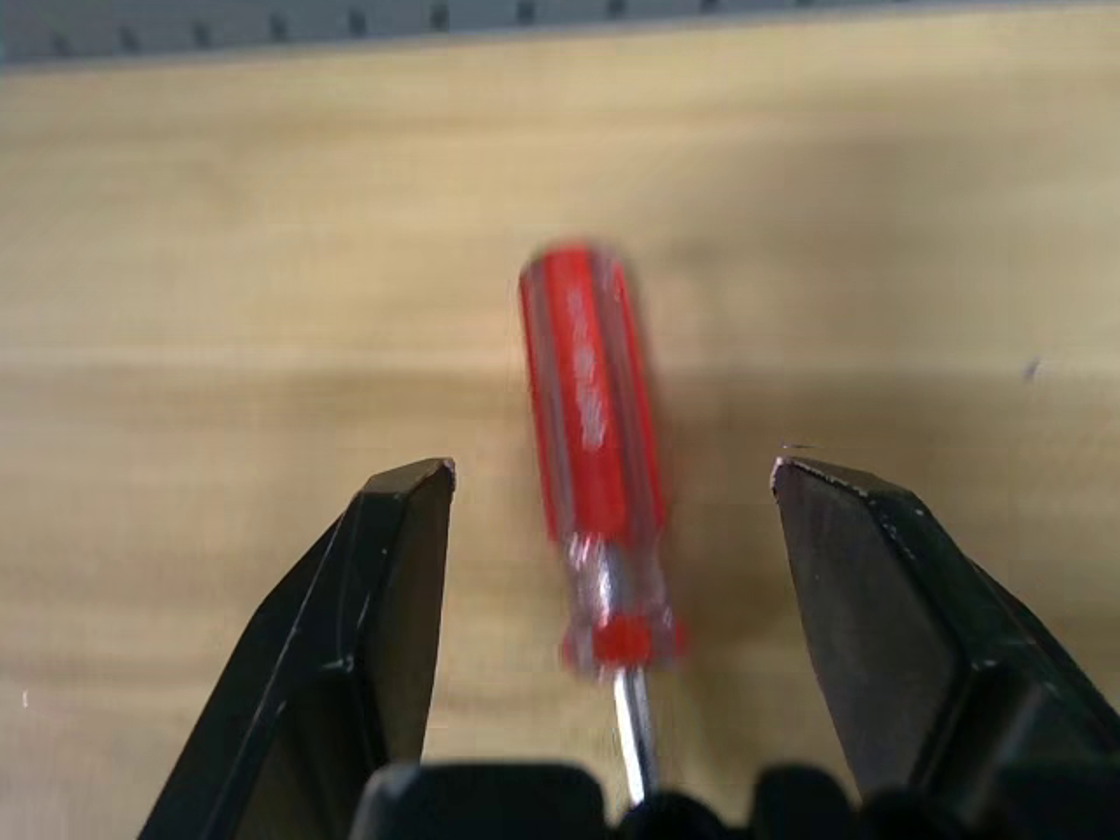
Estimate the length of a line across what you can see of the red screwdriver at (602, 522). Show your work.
Real span ≈ 2.1 cm
Edge pixels: (547, 529), (666, 514)
Span in pixels = √((666 - 547)² + (529 - 514)²) = 120 px
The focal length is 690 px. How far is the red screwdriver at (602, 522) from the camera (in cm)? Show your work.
Depth = focal length · real span / span in pixels = 690 · 2.1 / 120 = 12.1 cm
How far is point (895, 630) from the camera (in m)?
0.071
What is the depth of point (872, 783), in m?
0.075
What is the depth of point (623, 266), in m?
0.155
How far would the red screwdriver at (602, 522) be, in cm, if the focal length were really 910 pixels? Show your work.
Depth = focal length · real span / span in pixels = 910 · 2.1 / 120 = 15.9 cm
